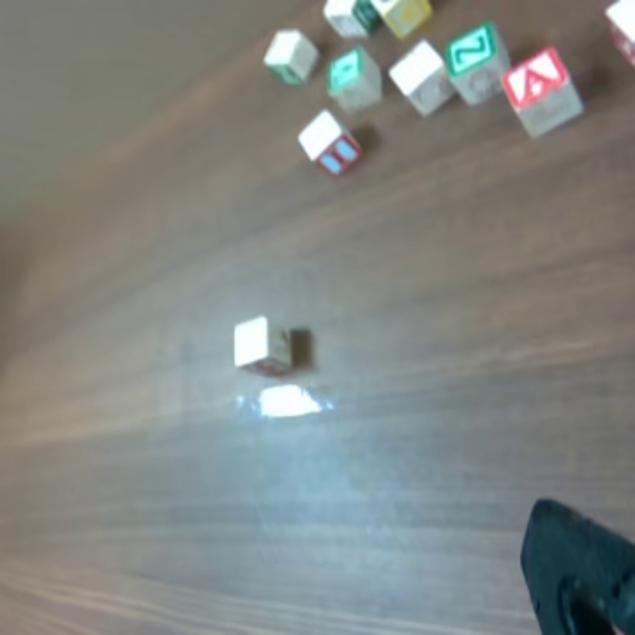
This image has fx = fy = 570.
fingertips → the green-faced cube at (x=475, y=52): 35.8 cm
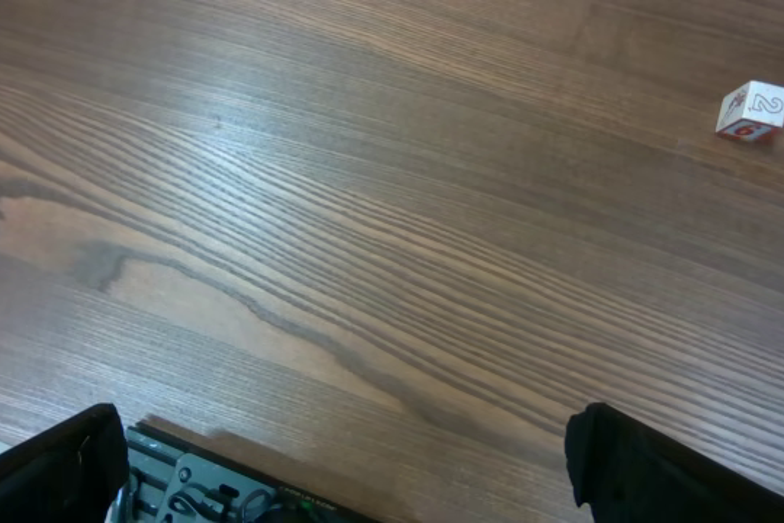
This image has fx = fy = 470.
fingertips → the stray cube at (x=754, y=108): 41.3 cm
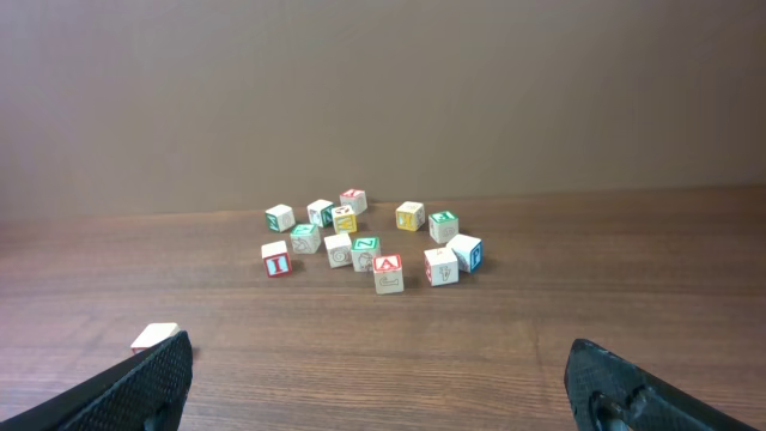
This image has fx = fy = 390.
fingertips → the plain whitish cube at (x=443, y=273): 33.2 cm
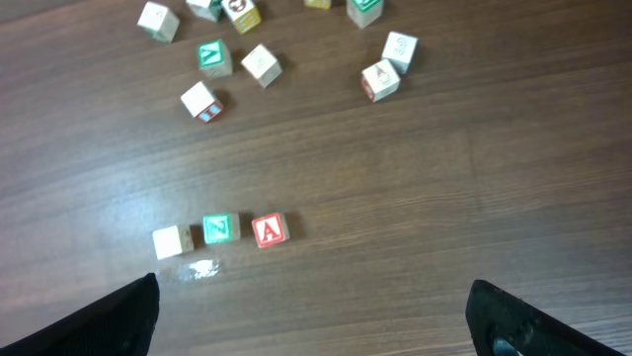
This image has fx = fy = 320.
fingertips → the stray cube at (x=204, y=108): 31.1 cm
